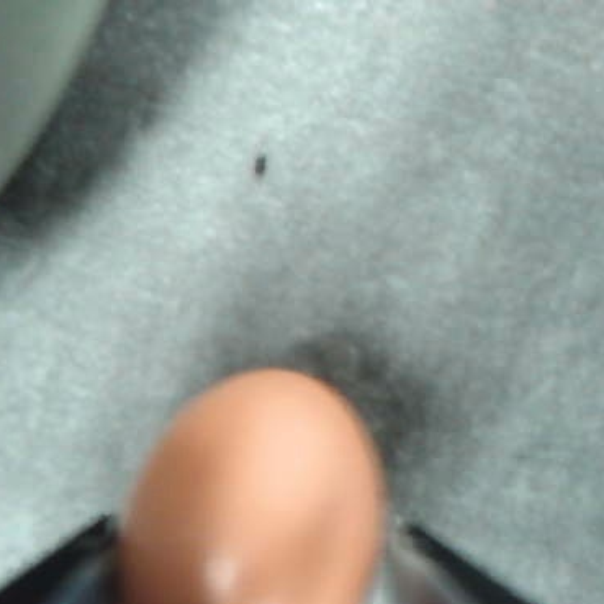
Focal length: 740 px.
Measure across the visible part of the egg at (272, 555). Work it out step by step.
Physical size ≈ 4.0 cm
Edges: (129, 501), (367, 591)
Size in the image = √((367 − 129)² + (591 − 501)²) = 254 px
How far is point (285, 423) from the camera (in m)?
0.11
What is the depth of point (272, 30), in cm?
14.5
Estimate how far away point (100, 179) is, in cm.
14.8
